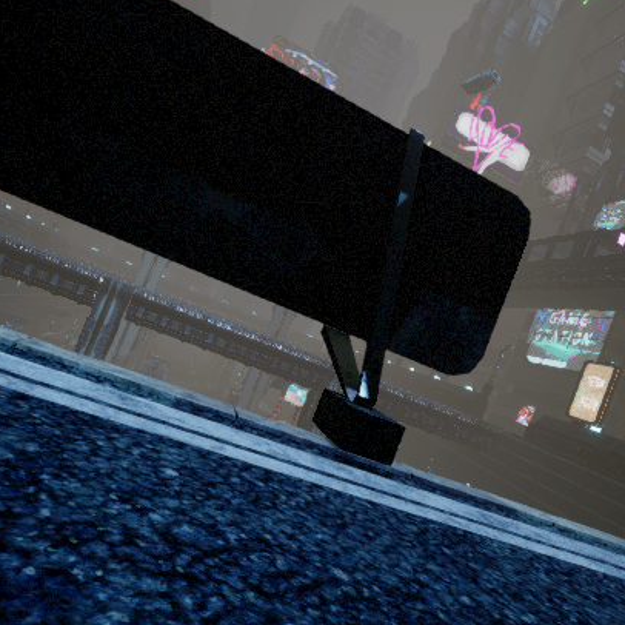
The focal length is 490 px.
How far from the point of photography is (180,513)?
1.39 m

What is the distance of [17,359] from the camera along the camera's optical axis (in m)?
2.51

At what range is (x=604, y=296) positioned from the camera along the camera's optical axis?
33.1m

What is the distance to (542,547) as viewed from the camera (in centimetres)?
267

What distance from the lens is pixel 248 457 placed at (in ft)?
7.25

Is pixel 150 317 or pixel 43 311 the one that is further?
pixel 43 311

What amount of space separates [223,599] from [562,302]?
42.5 metres

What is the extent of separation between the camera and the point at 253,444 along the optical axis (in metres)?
2.50

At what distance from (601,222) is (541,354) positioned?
13576mm

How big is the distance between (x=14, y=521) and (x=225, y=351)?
92.7ft

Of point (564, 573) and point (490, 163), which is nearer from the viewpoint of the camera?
point (564, 573)

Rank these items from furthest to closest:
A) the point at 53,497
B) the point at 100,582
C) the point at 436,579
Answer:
the point at 436,579 > the point at 53,497 > the point at 100,582

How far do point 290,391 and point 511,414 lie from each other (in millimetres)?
25058

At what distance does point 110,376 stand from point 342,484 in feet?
4.66

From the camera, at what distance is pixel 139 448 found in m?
1.79

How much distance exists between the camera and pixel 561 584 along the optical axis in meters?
2.10

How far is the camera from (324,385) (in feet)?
102

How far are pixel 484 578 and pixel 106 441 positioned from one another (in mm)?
1477

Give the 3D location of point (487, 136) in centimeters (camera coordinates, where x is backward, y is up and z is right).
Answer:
(-7148, 2535, 2551)

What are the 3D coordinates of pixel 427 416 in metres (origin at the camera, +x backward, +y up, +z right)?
(-31.69, -6.87, 7.58)

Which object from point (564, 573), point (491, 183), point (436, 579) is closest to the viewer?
point (436, 579)

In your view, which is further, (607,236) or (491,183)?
(607,236)

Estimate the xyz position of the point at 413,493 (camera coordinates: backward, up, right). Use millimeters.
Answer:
(-2777, -1048, 587)
